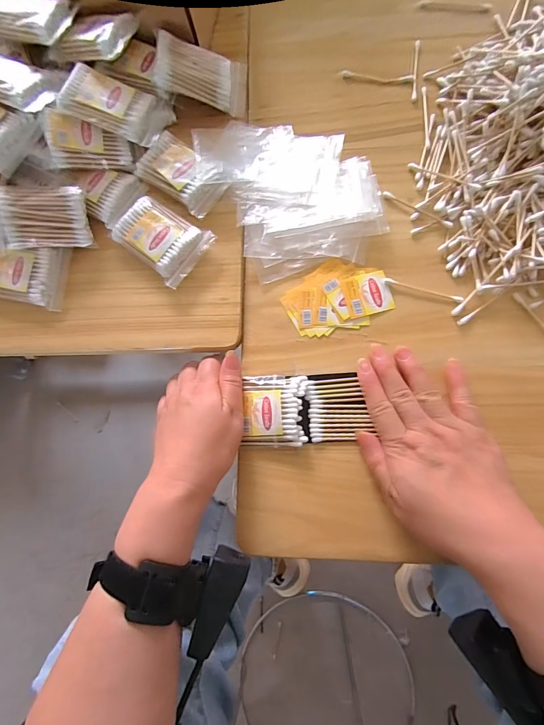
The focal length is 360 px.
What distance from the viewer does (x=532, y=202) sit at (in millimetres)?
322

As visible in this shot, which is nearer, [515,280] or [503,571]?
[503,571]

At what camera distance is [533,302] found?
12.68 inches

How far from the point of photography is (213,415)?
28.9 cm

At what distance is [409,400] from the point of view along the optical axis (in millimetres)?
299

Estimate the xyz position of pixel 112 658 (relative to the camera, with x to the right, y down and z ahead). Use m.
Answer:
(-0.101, 0.187, 0.228)

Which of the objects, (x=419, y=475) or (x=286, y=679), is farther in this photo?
(x=286, y=679)

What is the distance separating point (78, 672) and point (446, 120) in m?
0.54

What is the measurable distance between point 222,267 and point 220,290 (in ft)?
0.08

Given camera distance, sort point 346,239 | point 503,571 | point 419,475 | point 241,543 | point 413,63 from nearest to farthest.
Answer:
point 503,571 < point 419,475 < point 241,543 < point 346,239 < point 413,63

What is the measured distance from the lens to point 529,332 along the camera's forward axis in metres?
0.32

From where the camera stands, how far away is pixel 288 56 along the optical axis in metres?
0.39

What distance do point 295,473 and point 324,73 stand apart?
41.3cm

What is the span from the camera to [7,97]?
32.3 centimetres

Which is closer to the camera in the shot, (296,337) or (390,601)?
(296,337)

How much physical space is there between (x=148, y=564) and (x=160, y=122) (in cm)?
40.6

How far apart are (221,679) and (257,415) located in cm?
24.8

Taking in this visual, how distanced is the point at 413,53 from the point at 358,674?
3.346ft

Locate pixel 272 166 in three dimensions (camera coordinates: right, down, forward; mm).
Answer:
(1, -194, 358)

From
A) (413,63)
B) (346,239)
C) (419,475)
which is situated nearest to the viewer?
(419,475)

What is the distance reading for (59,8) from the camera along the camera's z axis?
33.8 centimetres

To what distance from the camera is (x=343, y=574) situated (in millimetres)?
786

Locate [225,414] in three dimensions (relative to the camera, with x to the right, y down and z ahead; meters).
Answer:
(-0.038, 0.042, 0.294)
